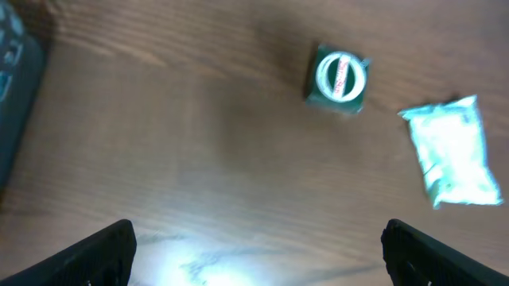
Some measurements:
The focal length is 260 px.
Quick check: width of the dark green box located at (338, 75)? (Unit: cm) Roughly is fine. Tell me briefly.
7 centimeters or so.

